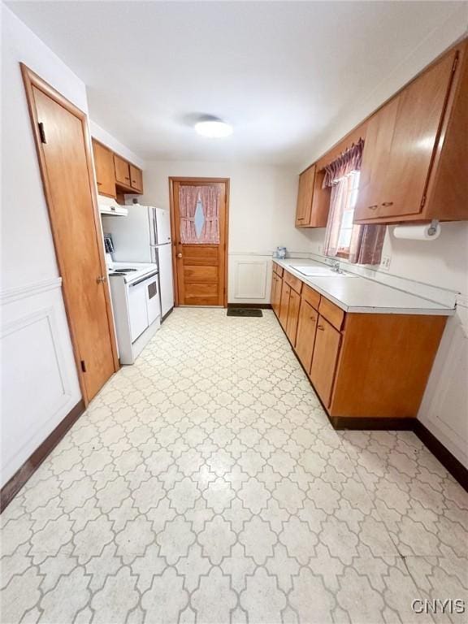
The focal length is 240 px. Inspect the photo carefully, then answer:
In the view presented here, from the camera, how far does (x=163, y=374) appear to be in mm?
2352

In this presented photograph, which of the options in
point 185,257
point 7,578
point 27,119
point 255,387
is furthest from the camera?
point 185,257

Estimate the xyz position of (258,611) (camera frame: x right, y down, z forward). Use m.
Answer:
(0.09, 1.11, 0.90)

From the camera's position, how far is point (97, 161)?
2.50 m

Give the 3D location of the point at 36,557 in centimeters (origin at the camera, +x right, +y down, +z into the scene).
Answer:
(-84, 104, 104)

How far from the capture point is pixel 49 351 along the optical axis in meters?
1.52

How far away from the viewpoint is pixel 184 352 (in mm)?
2770

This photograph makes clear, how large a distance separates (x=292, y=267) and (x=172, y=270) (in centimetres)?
208

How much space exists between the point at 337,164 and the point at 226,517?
3.12m

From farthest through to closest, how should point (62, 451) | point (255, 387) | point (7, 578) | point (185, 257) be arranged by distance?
point (185, 257) → point (255, 387) → point (62, 451) → point (7, 578)

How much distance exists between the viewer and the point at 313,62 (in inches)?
59.6

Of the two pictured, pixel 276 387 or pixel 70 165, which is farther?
pixel 276 387

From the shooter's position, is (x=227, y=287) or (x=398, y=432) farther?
(x=227, y=287)

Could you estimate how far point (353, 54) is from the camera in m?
1.44

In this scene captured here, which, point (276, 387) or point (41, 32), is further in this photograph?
point (276, 387)

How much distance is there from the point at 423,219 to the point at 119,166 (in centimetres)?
320

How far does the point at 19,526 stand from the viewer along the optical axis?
3.74ft

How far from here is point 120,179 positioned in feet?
9.94

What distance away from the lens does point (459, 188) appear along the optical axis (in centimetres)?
126

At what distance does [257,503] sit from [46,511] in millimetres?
1046

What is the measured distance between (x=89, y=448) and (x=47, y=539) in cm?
50

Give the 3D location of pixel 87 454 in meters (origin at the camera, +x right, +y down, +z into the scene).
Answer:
(-0.91, 0.89, 1.52)

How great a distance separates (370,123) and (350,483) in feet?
7.95
